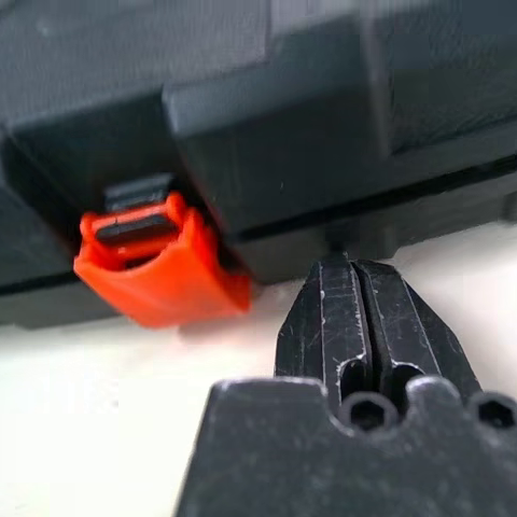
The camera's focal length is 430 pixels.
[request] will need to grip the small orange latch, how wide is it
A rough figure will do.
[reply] 1 inch
